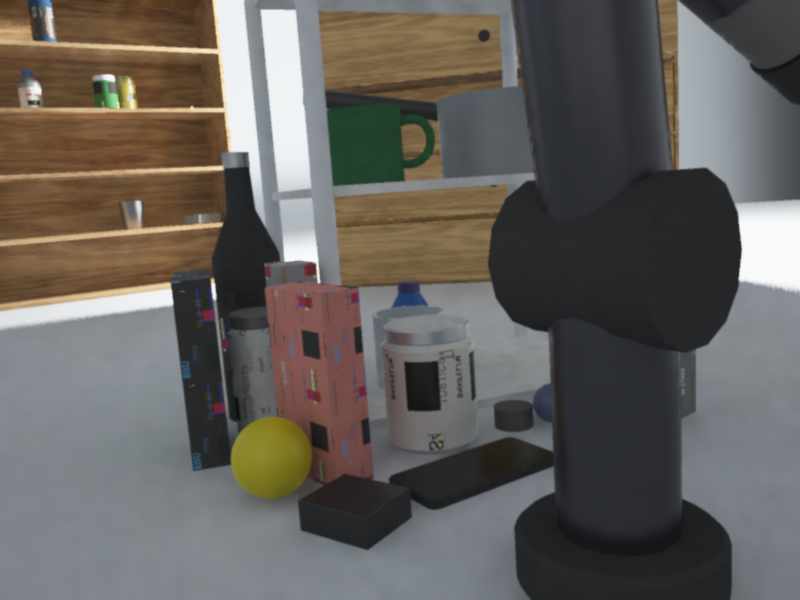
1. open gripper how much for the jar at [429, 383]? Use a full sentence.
Width-wise, the jar at [429, 383] comes in at 8.5cm.
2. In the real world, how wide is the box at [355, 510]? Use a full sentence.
To grasp the box at [355, 510], the gripper must open about 7.9cm.
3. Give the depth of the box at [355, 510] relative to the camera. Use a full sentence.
Relative to the camera, the box at [355, 510] sits at a depth of 50.0cm.
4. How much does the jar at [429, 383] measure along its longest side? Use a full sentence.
The longest side of the jar at [429, 383] is approximately 13.3cm.
